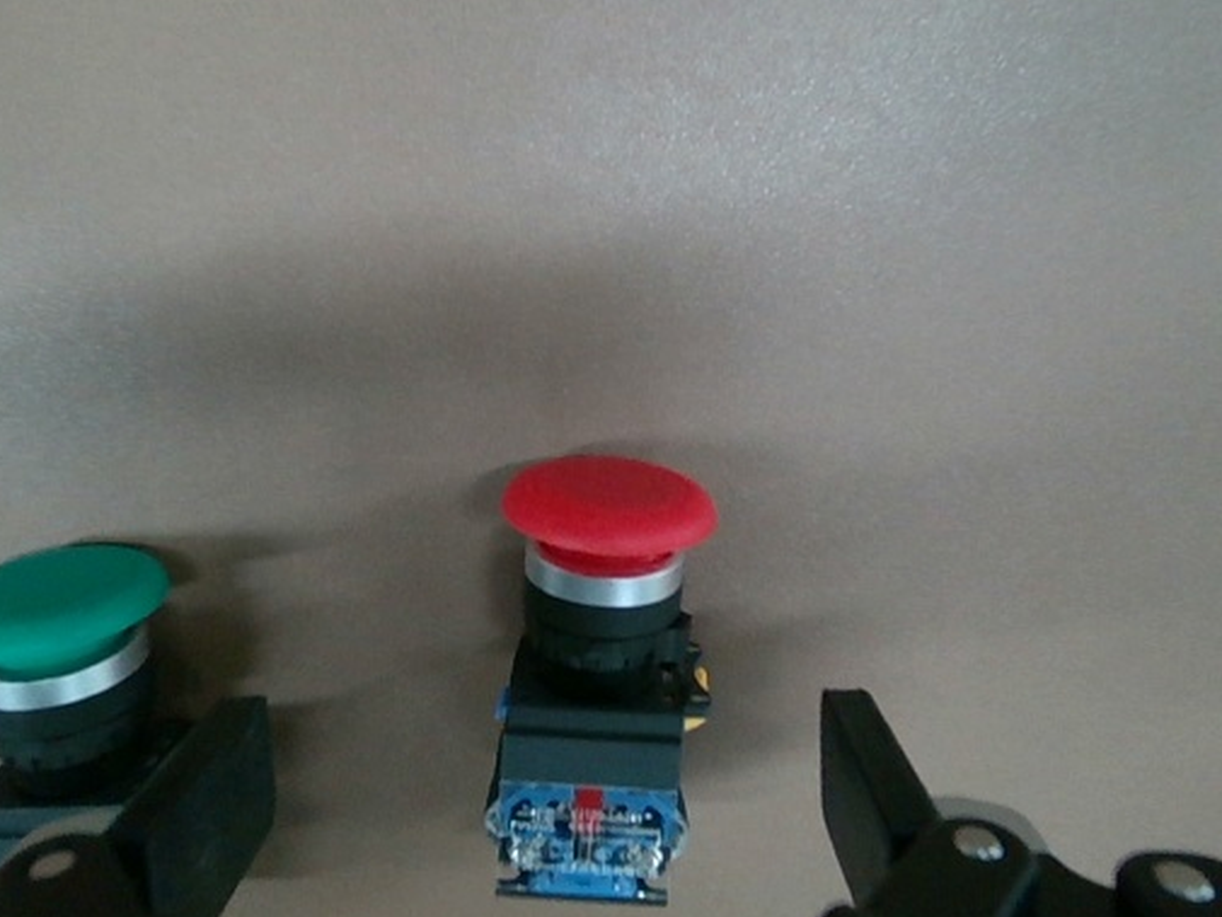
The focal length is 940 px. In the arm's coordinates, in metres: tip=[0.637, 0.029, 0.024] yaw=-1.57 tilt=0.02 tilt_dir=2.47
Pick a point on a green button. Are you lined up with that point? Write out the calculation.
Green button: pixel (49, 659)
Going straight down, the gripper lands at: (549, 691)
Offset right in the image ≈ -0.088 m
Offset up in the image ≈ 0.010 m
Image right, in the arm's axes = (cos(yaw), sin(yaw)) = (cos(-1.57), sin(-1.57)) = (0.001, -1.000)
Image up, in the arm's axes = (-sin(yaw), cos(yaw)) = (1.000, 0.001)
Move = offset right × image right + offset up × image up = -0.088 × (0.001, -1.000) + 0.010 × (1.000, 0.001) = (0.010, 0.088) m
Goal = tip + move = (0.637, 0.029) + (0.010, 0.088) = (0.647, 0.117) m
Length of the move = √(0.010² + 0.088²) = 0.089 m
Lined up (within 0.02 m)? 0.089 ≥ 0.02, so no
